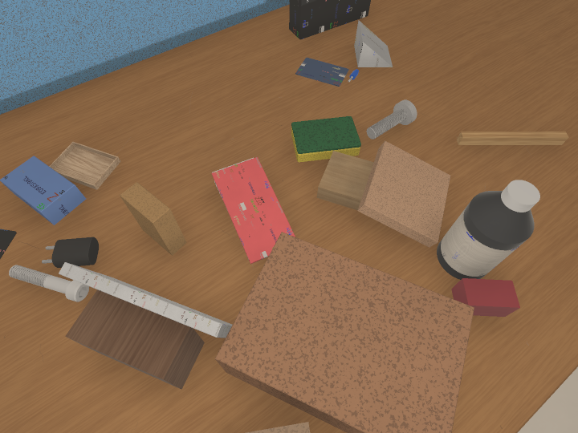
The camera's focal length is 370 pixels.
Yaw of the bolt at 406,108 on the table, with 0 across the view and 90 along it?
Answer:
38°
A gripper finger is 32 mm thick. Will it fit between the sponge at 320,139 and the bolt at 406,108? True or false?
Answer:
false
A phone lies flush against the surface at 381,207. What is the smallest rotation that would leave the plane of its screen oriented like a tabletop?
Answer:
17°
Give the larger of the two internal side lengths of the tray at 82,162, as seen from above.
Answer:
79 mm
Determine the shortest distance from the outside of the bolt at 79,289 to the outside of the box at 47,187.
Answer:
66 mm
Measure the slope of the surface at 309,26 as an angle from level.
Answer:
90°
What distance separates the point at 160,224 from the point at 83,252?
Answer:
116 mm
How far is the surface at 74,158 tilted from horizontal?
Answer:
0°
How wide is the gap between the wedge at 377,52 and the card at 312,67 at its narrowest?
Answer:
19 mm
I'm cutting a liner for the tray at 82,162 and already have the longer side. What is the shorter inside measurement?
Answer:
54 mm
